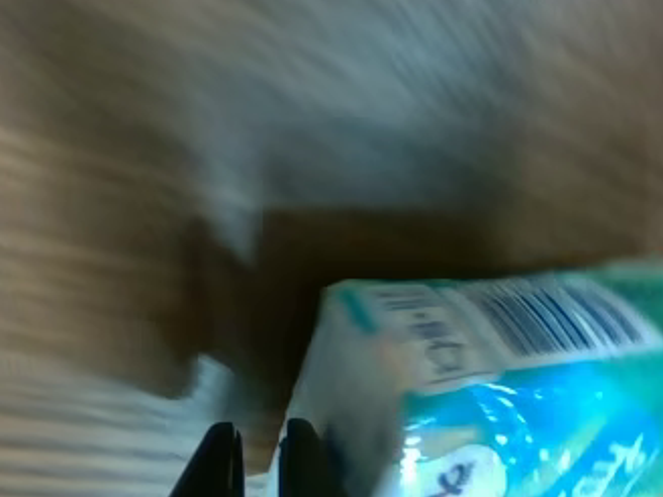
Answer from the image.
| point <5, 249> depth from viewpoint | 3in. |
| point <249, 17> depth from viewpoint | 3in. |
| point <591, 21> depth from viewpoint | 4in. |
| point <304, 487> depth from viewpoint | 3in. |
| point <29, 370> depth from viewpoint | 3in. |
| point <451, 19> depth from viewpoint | 3in. |
